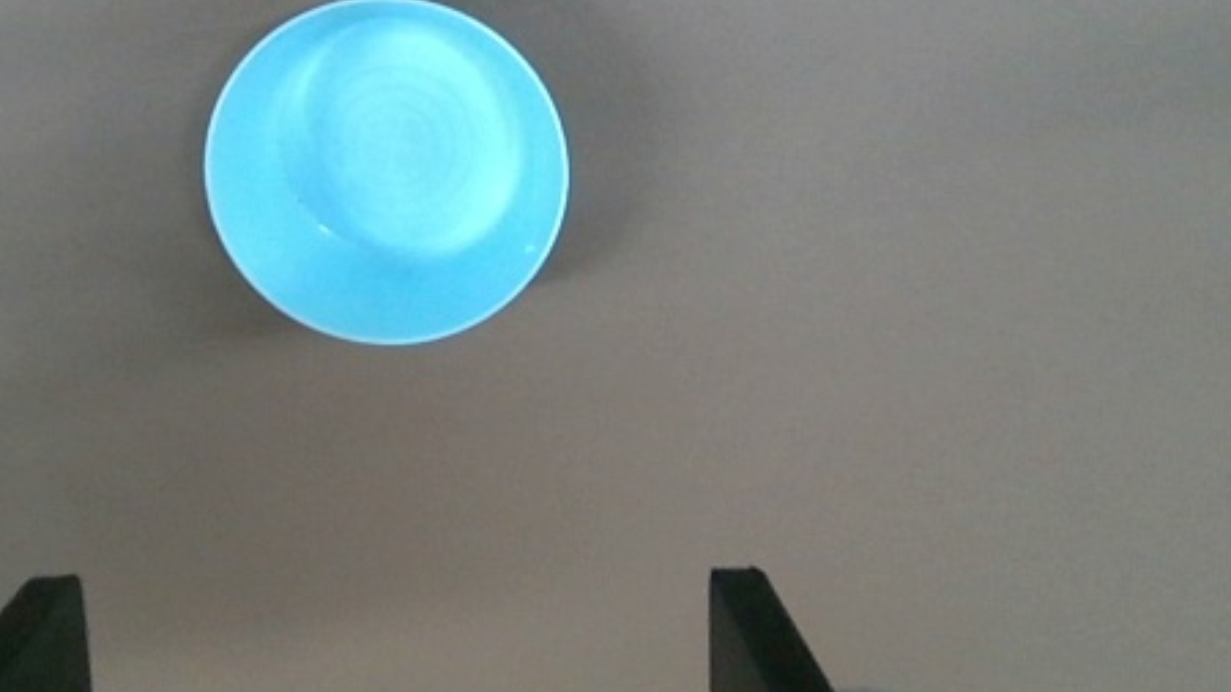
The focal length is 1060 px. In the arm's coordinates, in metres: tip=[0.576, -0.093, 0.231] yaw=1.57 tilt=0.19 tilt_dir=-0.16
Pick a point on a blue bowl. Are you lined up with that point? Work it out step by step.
Blue bowl: at (387, 140)
Going straight down, the gripper lands at: (452, 175)
Offset right in the image ≈ -0.024 m
Offset up in the image ≈ 0.013 m
Image right, in the arm's axes = (cos(yaw), sin(yaw)) = (cos(1.57), sin(1.57)) = (0.001, 1.000)
Image up, in the arm's axes = (-sin(yaw), cos(yaw)) = (-1.000, 0.001)
Move = offset right · image right + offset up · image up = -0.024 · (0.001, 1.000) + 0.013 · (-1.000, 0.001) = (-0.013, -0.024) m
Goal = tip + move = (0.576, -0.093) + (-0.013, -0.024) = (0.563, -0.117) m
Length of the move = √((-0.013)² + (-0.024)²) = 0.027 m
Lined up (within 0.02 m)? 0.027 ≥ 0.02, so no
